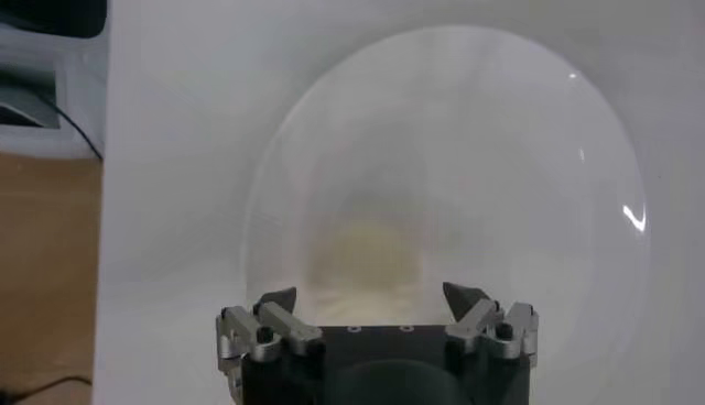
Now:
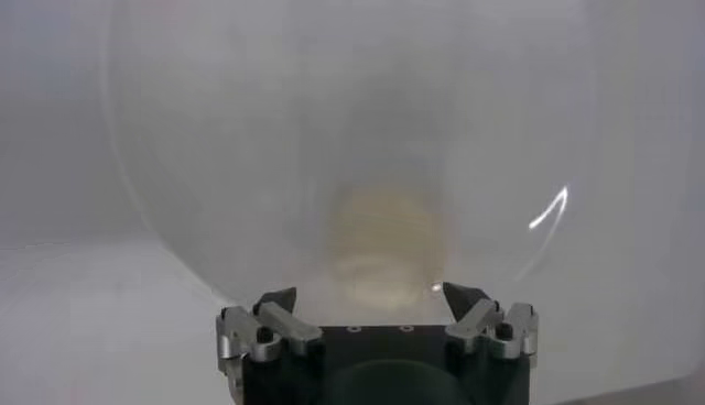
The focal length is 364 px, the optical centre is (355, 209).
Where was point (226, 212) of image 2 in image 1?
hidden
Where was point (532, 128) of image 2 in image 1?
[588, 274]
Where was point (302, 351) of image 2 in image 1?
on the gripper
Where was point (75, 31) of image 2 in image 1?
[221, 188]
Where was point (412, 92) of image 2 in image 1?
[486, 243]
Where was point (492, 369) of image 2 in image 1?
on the gripper
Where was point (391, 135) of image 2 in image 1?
[465, 279]
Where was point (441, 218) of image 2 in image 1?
hidden
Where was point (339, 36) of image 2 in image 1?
[431, 196]
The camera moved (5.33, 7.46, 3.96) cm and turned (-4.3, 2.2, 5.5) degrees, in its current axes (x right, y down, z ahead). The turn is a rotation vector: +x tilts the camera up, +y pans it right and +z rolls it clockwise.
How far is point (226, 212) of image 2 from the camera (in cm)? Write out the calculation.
Match in image 1: hidden, so can't triangulate
Estimated depth ≈ 22.7 cm
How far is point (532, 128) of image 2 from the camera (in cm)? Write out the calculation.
Match in image 1: (588, 274)
Lens distortion: small
Corrected for the turn = (588, 274) rotated by (4.3, -2.2, -5.5) degrees = (571, 224)
Parallax in y = 224 - 128 = 96 px
Pixels from centre = 224 - 209 = 15 px
Depth = (focal length * move down - pixels from centre * move ahead) / parallax = (364 * 7.46 - 15 * 3.96) / 96 = (2715.44 - 59.4) / 96 = 2656.04 / 96 = 27.7 cm
